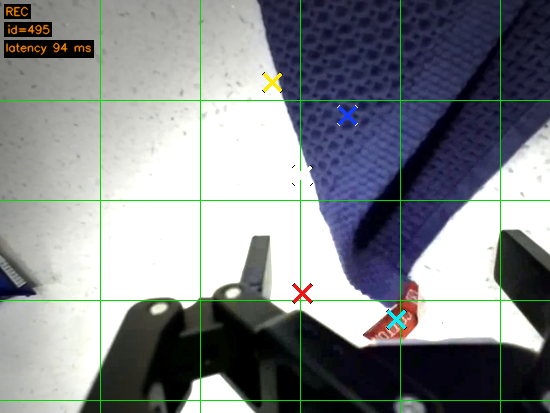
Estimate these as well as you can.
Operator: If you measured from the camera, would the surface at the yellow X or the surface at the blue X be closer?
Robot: When the surface at the yellow X and the surface at the blue X are compared by distance to the camera, the closer is the surface at the blue X.
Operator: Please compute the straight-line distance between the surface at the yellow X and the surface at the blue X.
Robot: The actual distance between the surface at the yellow X and the surface at the blue X is close to 4.1 cm.
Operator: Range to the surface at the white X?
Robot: The surface at the white X is at a depth of 18.4 cm.
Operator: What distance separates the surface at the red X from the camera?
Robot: In this image, the depth of the surface at the red X is roughly 20.7 cm.
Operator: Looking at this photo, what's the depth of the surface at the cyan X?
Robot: From where the picture was taken, the surface at the cyan X is about 18.7 cm away.
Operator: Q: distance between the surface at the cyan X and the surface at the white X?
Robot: From the surface at the cyan X to the surface at the white X it is 7.8 cm.
